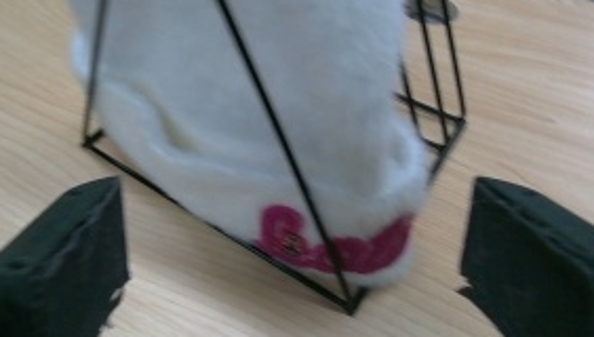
[INFO] depth at the spot at pixel [13, 161]: 26.7 cm
[INFO] closer to camera (the spot at pixel [424, 100] vs the spot at pixel [346, 207]): The spot at pixel [346, 207]
[INFO] the spot at pixel [167, 7] camera range: 18.4 cm
[INFO] Euclidean the spot at pixel [424, 100]–the spot at pixel [199, 121]: 18.1 cm
[INFO] point-to-point distance the spot at pixel [346, 207]–the spot at pixel [361, 95]: 5.0 cm
[INFO] the spot at pixel [199, 121] camera distance: 20.7 cm
[INFO] the spot at pixel [279, 97] depth from viewpoint: 17.6 cm
